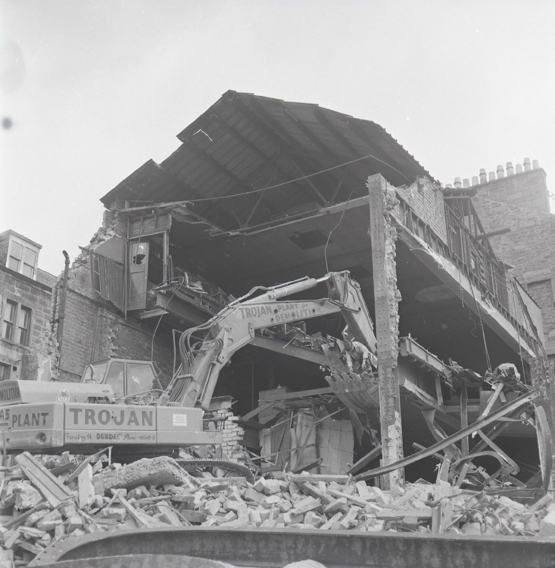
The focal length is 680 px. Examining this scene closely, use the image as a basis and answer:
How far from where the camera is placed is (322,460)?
19.3 m

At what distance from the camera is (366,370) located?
1752 cm

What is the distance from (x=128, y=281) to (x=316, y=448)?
768cm

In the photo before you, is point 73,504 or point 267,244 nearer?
point 73,504

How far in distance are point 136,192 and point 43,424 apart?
1270 cm

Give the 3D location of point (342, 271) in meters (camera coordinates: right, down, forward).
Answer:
(1.78, -0.34, 18.75)

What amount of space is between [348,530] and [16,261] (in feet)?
94.7

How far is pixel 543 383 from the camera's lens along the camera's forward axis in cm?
2402

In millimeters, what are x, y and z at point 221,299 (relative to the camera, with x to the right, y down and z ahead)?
(-1932, 549, 23594)

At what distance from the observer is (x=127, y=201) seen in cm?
2188

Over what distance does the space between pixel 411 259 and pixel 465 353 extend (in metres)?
7.97

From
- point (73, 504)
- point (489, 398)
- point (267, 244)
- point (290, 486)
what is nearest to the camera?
point (73, 504)

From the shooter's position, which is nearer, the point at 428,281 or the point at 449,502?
the point at 449,502

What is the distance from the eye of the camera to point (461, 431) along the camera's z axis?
11375 mm

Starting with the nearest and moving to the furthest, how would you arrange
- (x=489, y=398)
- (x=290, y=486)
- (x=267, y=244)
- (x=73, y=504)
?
(x=73, y=504) < (x=290, y=486) < (x=489, y=398) < (x=267, y=244)

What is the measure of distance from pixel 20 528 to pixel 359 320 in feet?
37.8

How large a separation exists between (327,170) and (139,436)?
1110 cm

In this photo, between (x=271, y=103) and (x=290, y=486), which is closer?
(x=290, y=486)

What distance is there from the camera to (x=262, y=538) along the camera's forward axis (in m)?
6.41

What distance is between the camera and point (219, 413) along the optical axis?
19.5 metres

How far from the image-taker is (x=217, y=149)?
21344 mm

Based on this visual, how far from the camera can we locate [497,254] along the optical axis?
3641 centimetres

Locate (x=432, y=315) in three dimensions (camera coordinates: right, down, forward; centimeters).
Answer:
(572, 115, 2512)
